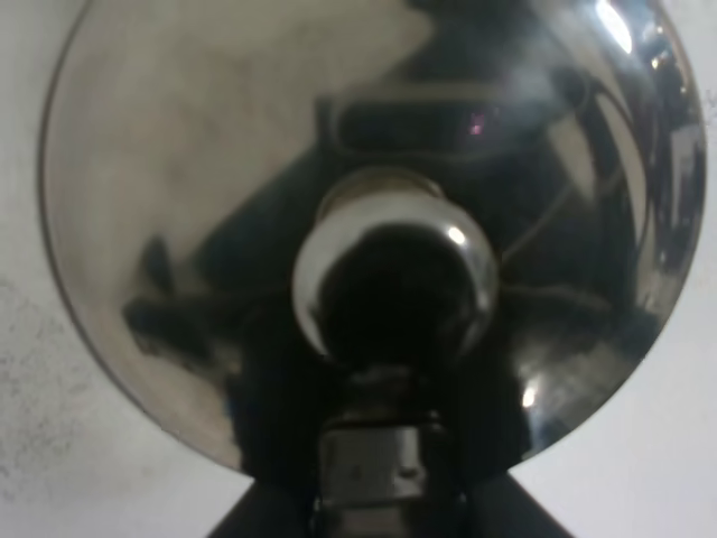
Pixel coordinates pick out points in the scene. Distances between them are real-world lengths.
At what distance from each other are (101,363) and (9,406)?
3.6 cm

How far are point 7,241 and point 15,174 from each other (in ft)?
0.058

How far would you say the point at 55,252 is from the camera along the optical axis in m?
0.159

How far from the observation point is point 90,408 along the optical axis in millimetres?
189

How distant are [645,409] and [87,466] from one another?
16.0 cm

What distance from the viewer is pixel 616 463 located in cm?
20.3

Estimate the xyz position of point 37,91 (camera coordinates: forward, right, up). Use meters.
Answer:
(0.154, -0.074, 0.041)

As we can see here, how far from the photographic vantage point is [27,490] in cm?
19.9

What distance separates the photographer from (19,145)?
159 mm

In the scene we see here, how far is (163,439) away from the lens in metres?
0.193

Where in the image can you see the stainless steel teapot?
(158, 167)

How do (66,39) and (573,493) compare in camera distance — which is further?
(573,493)

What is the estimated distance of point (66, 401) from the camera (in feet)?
0.615

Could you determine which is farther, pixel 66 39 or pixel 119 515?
pixel 119 515

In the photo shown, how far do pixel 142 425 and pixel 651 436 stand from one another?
5.73 inches

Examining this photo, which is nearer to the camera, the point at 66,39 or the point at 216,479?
the point at 66,39

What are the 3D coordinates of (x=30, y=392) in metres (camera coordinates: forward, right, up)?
(0.186, -0.091, -0.033)

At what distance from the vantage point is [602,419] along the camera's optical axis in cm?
19.6
